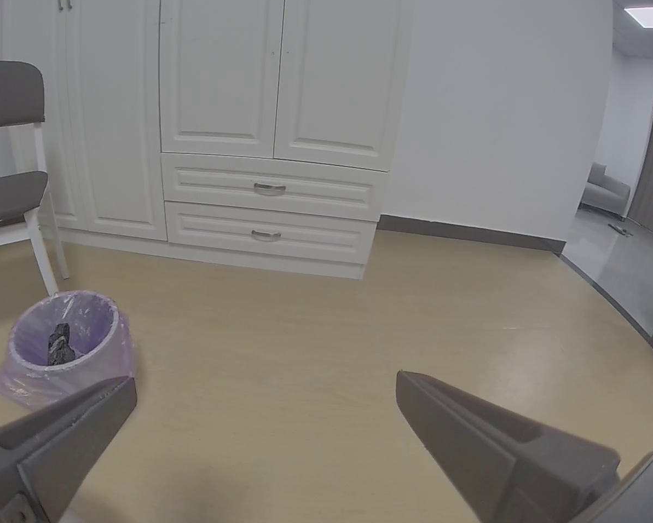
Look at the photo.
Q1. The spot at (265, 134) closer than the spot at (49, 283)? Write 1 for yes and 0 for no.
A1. 0

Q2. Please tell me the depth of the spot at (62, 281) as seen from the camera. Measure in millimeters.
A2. Around 773 mm

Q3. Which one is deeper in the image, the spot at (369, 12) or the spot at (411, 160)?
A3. The spot at (411, 160)

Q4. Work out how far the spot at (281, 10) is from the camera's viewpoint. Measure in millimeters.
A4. Around 652 mm

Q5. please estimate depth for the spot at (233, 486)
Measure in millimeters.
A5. Around 456 mm

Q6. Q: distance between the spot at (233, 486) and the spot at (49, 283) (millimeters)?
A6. Around 631 mm

